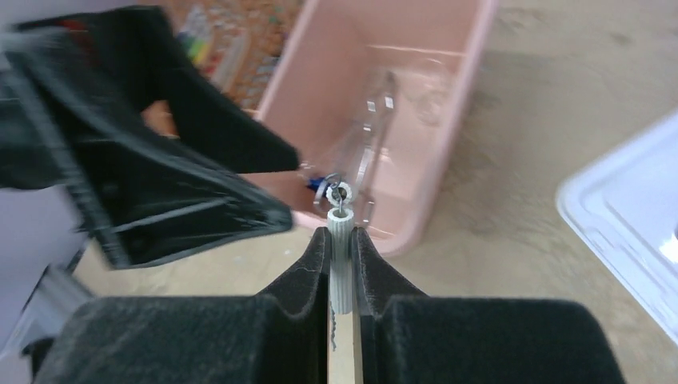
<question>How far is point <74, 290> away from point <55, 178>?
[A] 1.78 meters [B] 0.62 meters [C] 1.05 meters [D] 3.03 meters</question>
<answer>B</answer>
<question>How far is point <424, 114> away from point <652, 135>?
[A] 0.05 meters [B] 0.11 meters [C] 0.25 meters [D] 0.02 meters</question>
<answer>C</answer>
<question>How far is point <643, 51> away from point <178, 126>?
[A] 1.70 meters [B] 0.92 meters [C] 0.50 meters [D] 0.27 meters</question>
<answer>C</answer>
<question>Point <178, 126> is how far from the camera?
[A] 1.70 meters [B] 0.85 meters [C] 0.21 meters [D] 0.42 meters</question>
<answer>C</answer>
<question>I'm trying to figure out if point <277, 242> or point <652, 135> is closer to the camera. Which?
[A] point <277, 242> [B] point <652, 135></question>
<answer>B</answer>
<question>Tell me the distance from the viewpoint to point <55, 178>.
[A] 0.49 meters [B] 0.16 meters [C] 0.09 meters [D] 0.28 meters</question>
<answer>B</answer>
